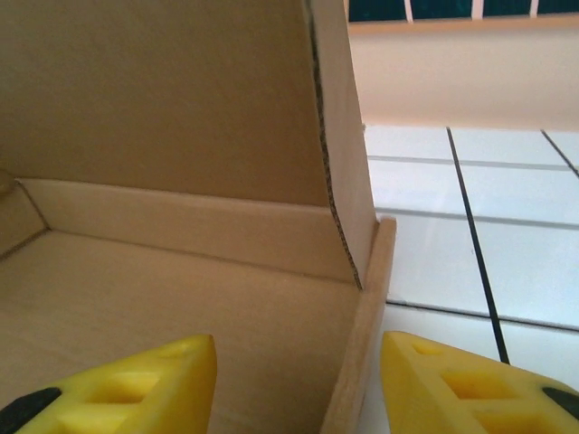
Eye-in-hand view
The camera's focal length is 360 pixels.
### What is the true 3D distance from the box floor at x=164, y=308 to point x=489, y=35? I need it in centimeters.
about 44.1 centimetres

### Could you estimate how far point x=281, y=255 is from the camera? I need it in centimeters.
about 21.7 centimetres

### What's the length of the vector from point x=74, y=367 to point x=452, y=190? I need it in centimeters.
about 30.0 centimetres

